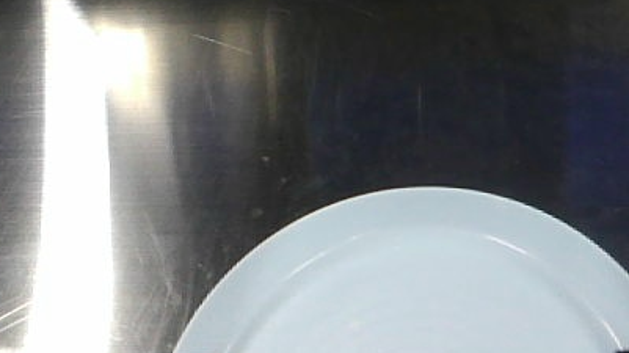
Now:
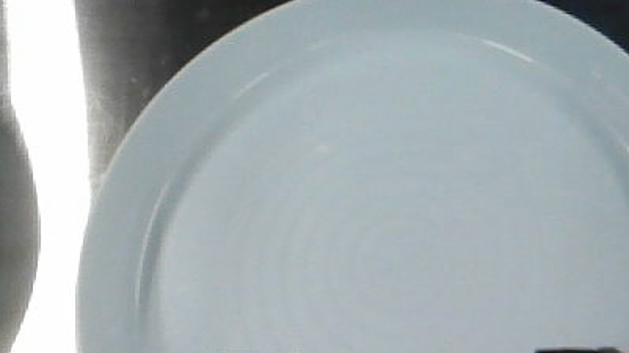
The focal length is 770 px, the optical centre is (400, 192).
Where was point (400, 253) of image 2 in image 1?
out of view
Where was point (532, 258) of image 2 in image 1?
out of view
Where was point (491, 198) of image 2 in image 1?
out of view
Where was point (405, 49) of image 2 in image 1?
[423, 242]
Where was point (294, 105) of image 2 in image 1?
[331, 288]
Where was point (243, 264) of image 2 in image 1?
out of view
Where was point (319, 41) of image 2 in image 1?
[354, 236]
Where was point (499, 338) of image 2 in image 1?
out of view
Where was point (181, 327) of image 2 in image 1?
out of view
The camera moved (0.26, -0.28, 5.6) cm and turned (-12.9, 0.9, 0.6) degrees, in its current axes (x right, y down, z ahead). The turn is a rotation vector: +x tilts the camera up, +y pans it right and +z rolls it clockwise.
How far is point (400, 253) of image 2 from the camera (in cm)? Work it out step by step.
In image 1: out of view, so can't triangulate
Depth by eye ≈ 23.9 cm
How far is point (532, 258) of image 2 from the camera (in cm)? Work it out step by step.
In image 1: out of view, so can't triangulate
Depth by eye ≈ 23.5 cm
